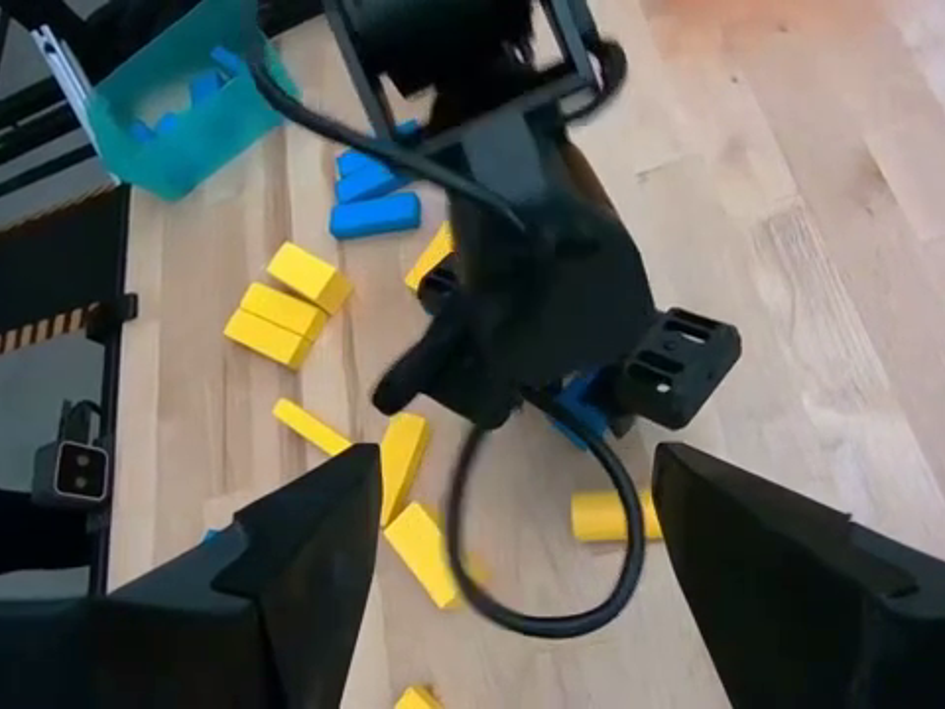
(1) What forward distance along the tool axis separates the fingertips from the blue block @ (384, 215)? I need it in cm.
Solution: Roughly 41.3 centimetres
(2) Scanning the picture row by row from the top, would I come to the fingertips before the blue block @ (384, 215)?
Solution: No
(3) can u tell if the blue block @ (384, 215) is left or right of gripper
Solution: Left
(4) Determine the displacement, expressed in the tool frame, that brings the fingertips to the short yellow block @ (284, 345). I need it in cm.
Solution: Left 14.9 centimetres, then down 10.8 centimetres, then forward 36.7 centimetres
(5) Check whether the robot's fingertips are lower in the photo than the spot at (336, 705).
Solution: No
